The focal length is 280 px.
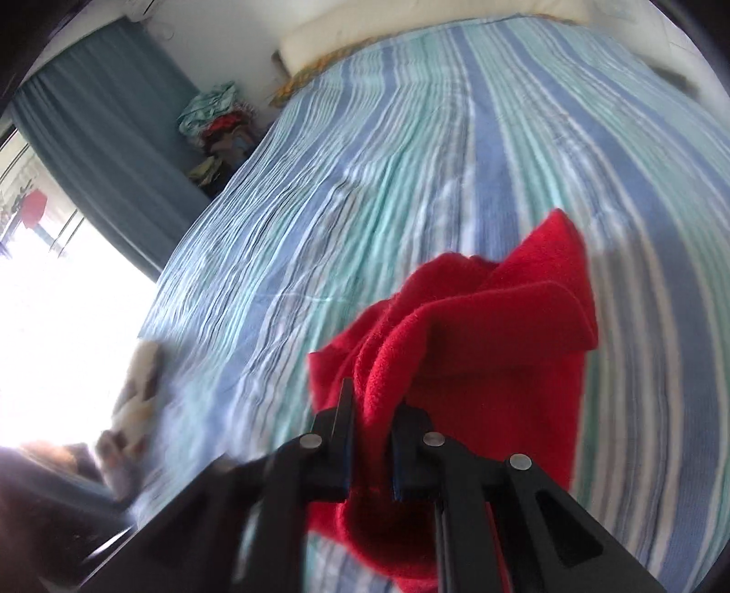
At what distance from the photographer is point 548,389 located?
0.470 feet

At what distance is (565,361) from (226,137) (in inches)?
86.48

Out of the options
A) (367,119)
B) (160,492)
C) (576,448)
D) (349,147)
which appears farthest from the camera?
(367,119)

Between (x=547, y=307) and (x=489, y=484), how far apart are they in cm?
10.3

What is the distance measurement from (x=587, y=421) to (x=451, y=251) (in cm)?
20.2

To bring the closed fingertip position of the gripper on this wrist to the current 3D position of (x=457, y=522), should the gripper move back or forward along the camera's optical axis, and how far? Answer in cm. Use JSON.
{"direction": "back", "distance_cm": 8.2}

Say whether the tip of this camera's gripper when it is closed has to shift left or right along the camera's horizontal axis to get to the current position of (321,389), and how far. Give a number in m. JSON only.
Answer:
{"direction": "left", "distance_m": 0.041}

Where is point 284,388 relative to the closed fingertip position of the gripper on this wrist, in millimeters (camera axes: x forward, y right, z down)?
(153, -89, 42)

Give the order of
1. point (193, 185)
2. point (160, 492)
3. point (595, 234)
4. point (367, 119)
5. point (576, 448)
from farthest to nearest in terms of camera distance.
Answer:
point (193, 185)
point (367, 119)
point (160, 492)
point (595, 234)
point (576, 448)

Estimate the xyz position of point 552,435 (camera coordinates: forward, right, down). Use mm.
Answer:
(131, 112, 73)

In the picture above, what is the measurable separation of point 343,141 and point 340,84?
610 millimetres

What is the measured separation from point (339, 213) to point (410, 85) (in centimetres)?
73.7

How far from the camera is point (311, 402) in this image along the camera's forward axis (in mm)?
258

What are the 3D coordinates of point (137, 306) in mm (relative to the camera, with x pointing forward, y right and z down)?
(1460, -1579, -54)

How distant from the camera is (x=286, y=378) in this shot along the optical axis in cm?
28.8

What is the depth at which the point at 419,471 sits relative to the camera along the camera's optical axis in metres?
0.07

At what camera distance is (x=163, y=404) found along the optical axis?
0.39 meters

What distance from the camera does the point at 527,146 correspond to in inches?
12.25

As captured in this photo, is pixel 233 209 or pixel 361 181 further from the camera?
pixel 233 209

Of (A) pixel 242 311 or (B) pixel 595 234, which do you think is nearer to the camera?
(B) pixel 595 234

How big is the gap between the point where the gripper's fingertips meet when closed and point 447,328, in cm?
4.8

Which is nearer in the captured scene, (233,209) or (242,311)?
(242,311)

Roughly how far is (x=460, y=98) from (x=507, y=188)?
1.621 feet

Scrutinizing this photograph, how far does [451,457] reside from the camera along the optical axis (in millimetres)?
69

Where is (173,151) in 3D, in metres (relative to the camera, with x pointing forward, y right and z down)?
(1.378, -1.362, -1.150)

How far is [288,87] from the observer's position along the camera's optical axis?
45.23 inches

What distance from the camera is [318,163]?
63.5 centimetres
